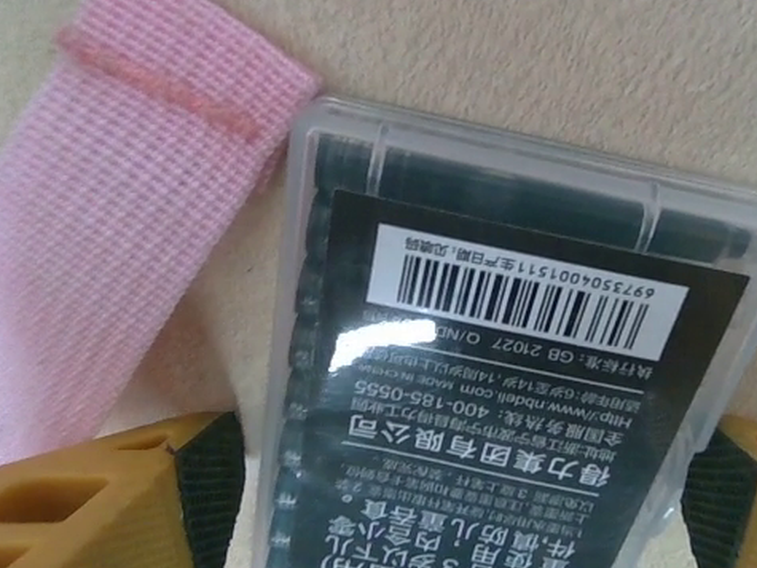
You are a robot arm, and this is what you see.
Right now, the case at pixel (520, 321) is 0.03 m from the gripper tips.
